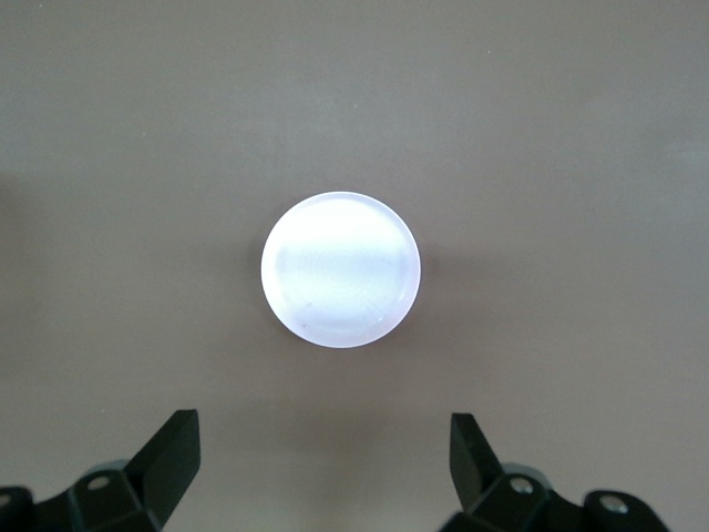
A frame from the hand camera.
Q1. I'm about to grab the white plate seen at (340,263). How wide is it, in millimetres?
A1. Just about 185 millimetres.

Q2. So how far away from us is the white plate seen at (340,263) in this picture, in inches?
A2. The depth is 20.1 inches.

